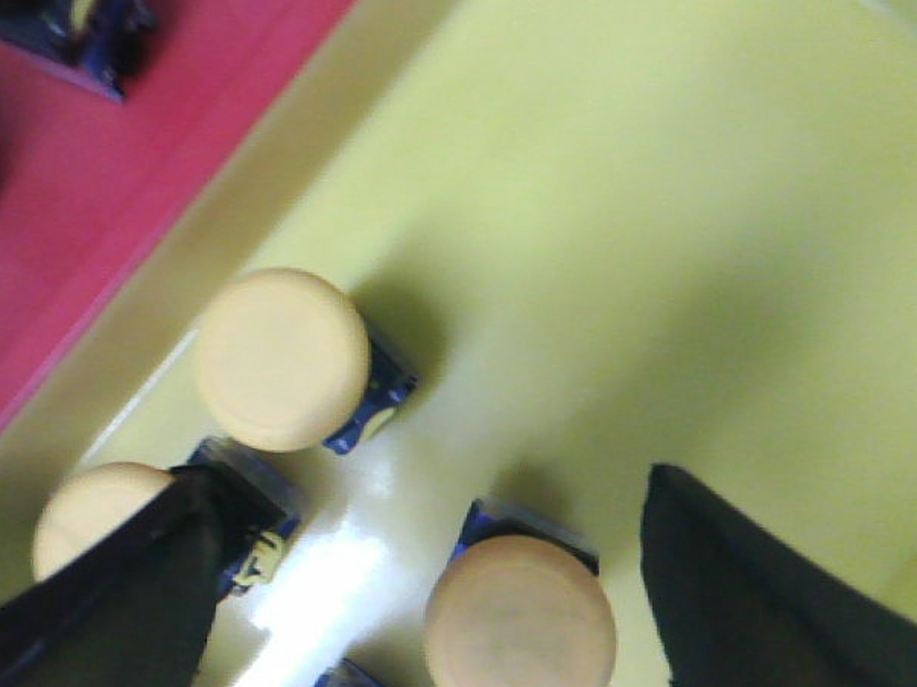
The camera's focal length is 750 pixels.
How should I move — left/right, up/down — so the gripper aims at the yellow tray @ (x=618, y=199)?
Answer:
The move is 54 mm to the right and 26 mm up.
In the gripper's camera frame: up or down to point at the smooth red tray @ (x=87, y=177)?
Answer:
Up, as the camera sees it.
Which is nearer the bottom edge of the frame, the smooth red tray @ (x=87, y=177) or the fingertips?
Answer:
The fingertips are closer to the bottom edge than the smooth red tray @ (x=87, y=177).
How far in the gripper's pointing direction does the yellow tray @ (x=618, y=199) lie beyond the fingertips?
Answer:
Around 127 mm to go.
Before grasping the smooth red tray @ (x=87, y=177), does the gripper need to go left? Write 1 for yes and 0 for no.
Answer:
1
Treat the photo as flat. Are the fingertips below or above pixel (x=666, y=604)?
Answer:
In the photo, the fingertips are above pixel (x=666, y=604).
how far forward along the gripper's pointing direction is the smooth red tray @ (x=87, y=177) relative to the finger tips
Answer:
Something like 151 mm.
